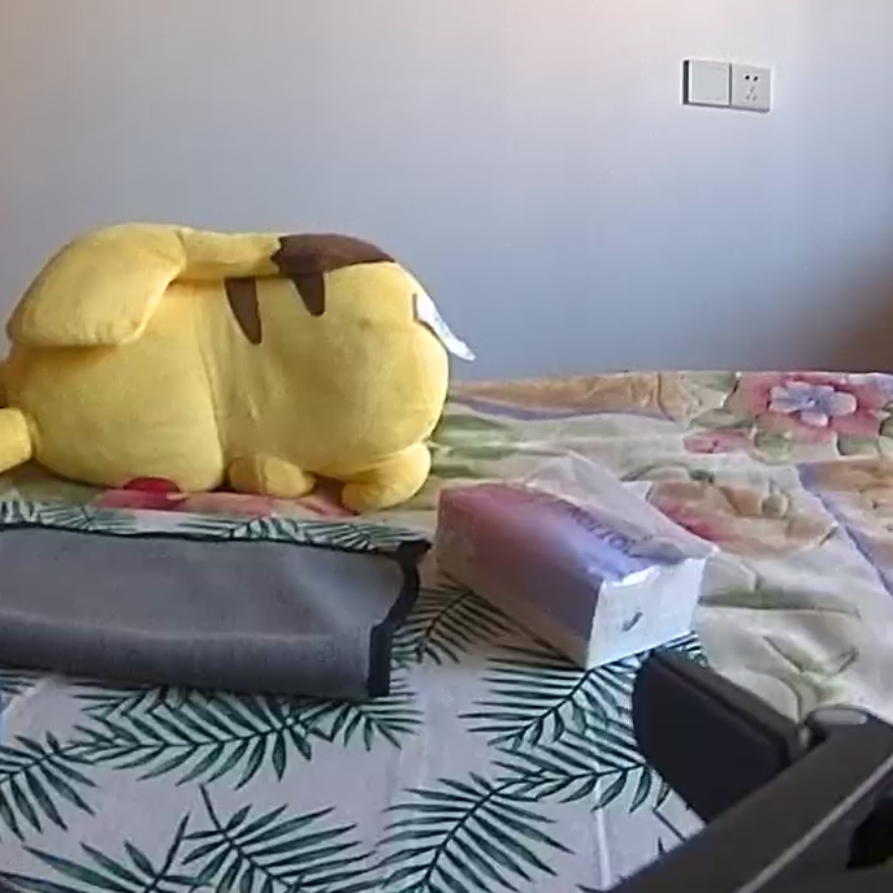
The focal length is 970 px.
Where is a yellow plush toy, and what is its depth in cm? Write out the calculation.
Pixel: (182, 358)
Endpoints: (164, 478), (173, 226)
Apparent size = sqrt((173 - 164)^2 + (478 - 226)^2) = 252 px
Physical size ≈ 21.8 cm
Distance = focal length * physical size / apparent size = 970 * 21.8 / 252 = 83.9 cm
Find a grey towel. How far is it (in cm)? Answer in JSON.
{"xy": [89, 603], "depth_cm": 54.7}
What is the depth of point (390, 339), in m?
0.778
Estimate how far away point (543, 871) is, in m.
0.351
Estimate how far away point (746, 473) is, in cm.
83.1
